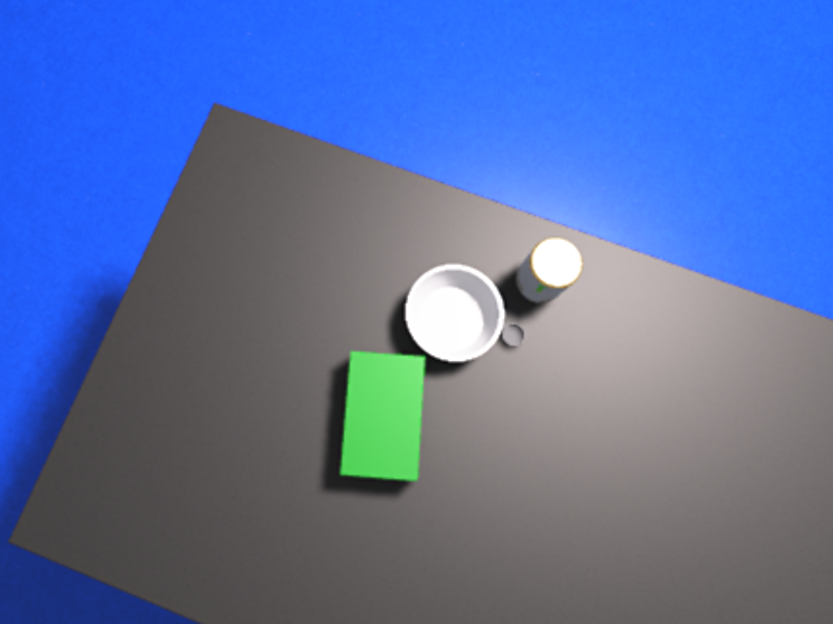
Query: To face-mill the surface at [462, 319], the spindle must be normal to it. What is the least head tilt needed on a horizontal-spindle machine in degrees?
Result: 90
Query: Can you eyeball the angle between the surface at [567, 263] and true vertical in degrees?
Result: 90
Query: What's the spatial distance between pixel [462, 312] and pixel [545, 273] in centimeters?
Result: 15.2
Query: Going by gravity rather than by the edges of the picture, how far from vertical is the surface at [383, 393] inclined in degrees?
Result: 90
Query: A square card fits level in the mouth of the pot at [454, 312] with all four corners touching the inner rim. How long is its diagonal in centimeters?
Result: 13.2
